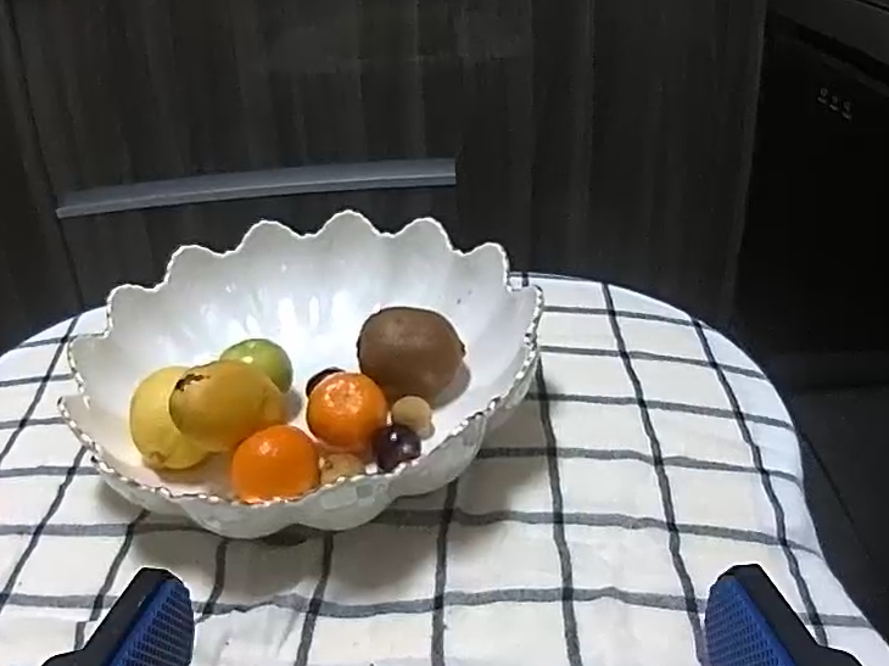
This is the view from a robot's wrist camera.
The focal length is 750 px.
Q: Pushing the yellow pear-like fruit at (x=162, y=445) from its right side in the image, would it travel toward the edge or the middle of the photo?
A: the edge
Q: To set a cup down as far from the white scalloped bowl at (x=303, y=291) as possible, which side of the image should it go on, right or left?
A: right
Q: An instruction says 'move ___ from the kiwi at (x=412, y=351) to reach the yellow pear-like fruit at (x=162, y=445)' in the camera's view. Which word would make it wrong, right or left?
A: right
